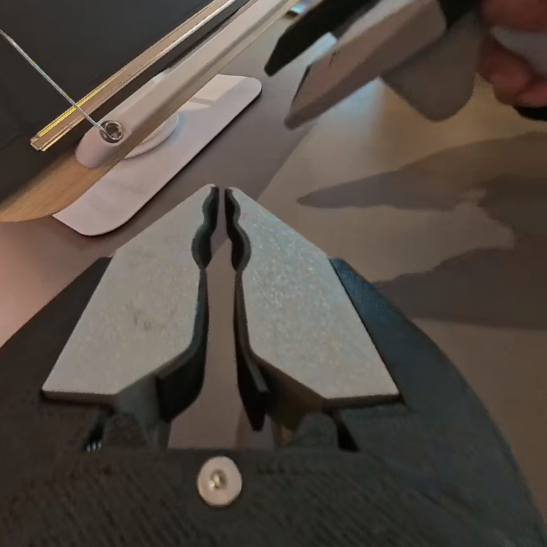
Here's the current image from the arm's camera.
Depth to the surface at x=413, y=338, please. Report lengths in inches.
About 3.2 inches from the camera.
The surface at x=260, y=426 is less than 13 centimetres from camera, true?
No.
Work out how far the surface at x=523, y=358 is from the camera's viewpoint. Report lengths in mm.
About 173 millimetres.
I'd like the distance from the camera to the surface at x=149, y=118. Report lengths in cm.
Maybe 18.2 centimetres.
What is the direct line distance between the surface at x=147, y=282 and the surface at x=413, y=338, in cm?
It comes to 5.9 centimetres.
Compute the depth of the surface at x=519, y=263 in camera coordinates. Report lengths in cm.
It's roughly 19.6 centimetres from the lens.
